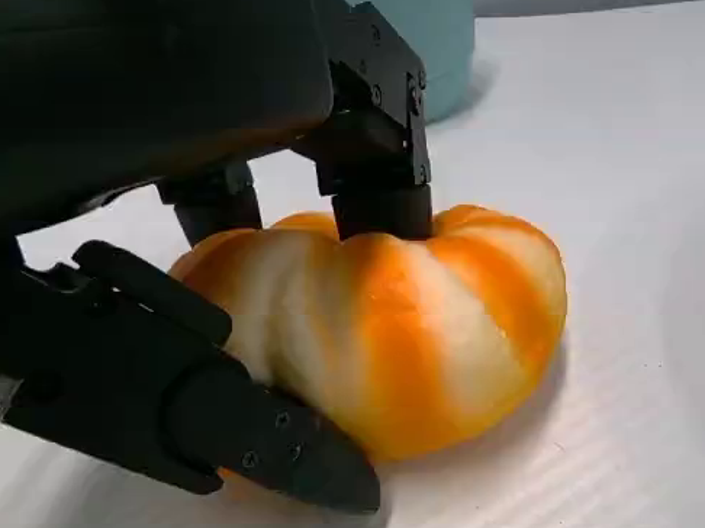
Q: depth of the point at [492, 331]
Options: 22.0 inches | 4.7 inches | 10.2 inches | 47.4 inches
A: 4.7 inches
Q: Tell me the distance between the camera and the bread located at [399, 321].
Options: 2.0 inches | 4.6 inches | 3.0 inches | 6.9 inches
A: 4.6 inches
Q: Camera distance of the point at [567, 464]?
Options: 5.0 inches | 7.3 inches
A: 5.0 inches
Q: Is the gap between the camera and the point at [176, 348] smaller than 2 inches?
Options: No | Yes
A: No
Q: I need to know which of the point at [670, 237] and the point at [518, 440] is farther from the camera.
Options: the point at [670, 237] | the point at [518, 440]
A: the point at [670, 237]
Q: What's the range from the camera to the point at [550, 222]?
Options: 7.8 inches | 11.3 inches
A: 7.8 inches
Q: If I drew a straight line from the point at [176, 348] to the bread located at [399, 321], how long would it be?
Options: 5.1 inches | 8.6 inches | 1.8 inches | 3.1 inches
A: 1.8 inches
